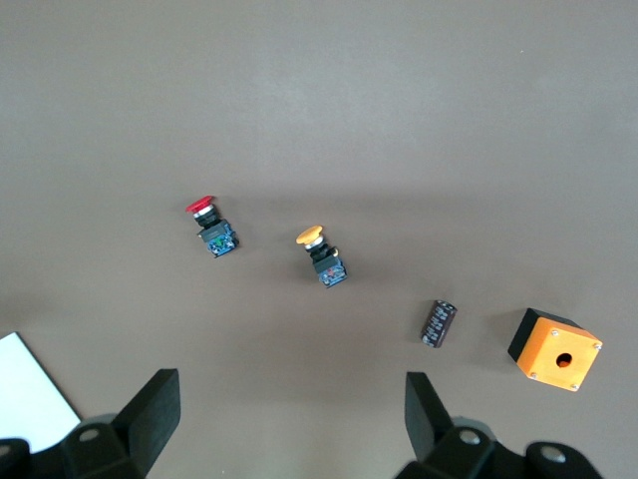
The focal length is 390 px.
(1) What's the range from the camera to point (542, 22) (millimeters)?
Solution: 458 mm
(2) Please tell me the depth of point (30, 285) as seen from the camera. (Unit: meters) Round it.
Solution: 0.57 m
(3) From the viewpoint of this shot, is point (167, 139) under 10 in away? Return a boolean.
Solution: false
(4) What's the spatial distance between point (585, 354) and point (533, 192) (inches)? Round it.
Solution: 9 in
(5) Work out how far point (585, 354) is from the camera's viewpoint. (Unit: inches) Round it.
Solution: 19 in
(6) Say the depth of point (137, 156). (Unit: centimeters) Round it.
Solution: 52 cm
